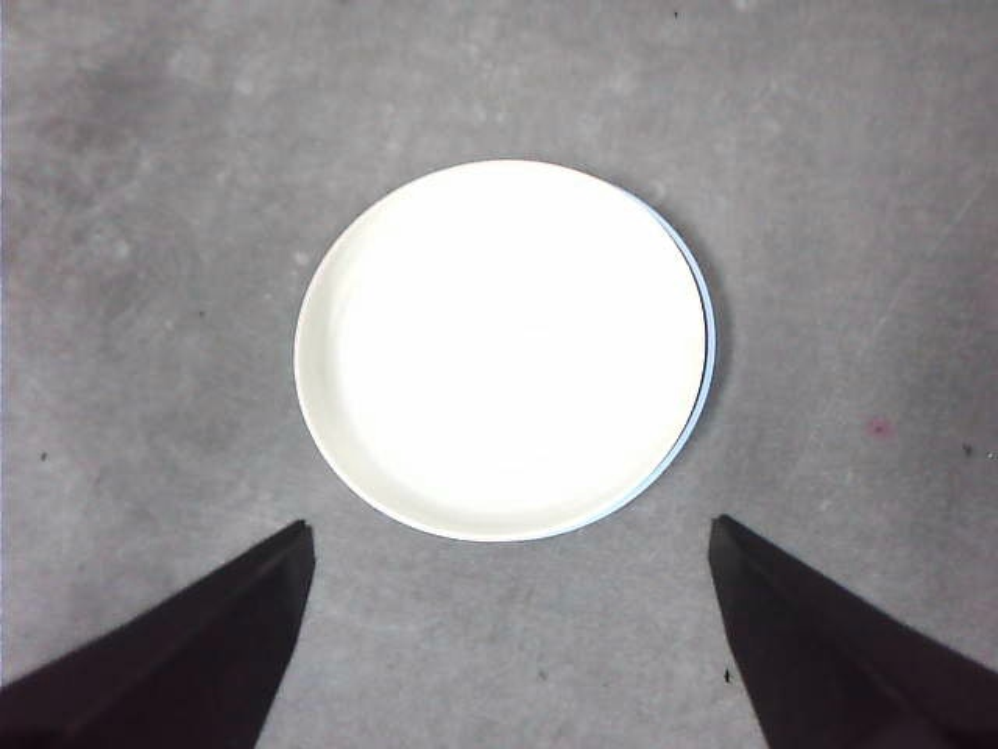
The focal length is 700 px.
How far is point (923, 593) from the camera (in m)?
0.306
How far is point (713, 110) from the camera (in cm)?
40.8
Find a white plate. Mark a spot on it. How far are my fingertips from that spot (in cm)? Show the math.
Where the fingertips would meet: pixel (517, 541), depth ≈ 12.3 cm
White plate: pixel (499, 348), depth ≈ 37.5 cm
Forward = object depth - fingertip depth = 37.5 - 12.3 = 25.2 cm
Right of the fingertips ≈ -0.7 cm
Down from the fingertips ≈ -4.2 cm
Distance = √(forward² + right² + down²) = √(25.2² + (-0.7)² + (-4.2)²) = 25.6 cm
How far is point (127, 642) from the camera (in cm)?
8.2
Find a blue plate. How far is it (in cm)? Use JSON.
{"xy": [708, 351], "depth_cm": 33.7}
